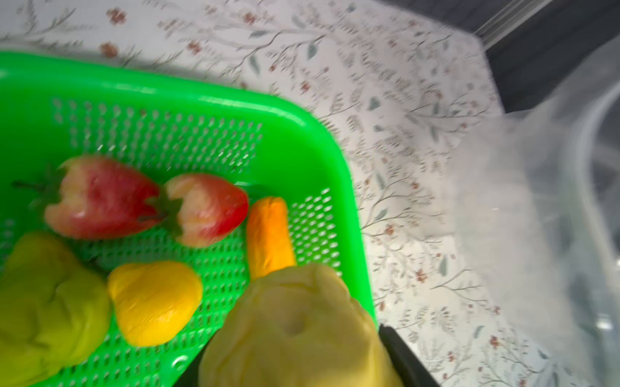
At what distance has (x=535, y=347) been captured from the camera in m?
0.409

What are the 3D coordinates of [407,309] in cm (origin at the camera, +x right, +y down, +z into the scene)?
(12.6, 14.2, 31.7)

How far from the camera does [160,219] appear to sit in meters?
0.196

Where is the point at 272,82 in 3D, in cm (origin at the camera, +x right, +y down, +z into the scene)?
(-4.8, -13.2, 31.4)

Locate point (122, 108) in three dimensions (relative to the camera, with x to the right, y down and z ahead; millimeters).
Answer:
(-122, -51, 157)

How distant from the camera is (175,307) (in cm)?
16.3

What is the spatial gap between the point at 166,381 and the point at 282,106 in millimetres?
226

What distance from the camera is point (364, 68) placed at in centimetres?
39.9

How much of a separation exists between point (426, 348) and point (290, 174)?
0.277 meters

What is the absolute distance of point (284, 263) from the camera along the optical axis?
0.216 m

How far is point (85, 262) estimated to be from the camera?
181 mm

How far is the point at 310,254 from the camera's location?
0.740ft

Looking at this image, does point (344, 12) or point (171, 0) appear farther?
point (344, 12)

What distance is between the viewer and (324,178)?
0.694ft

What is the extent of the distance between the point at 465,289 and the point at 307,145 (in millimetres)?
337

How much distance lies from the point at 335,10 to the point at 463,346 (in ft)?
1.674

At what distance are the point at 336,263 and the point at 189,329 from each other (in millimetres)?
138

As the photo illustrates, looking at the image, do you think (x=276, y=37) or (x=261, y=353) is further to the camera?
(x=276, y=37)

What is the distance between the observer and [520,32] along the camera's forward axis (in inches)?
23.61

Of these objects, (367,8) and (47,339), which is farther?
(367,8)

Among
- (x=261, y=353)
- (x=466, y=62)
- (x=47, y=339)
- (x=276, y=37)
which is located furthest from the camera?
(x=466, y=62)

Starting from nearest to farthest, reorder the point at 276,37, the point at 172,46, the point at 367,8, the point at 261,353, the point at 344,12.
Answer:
the point at 261,353, the point at 172,46, the point at 276,37, the point at 344,12, the point at 367,8
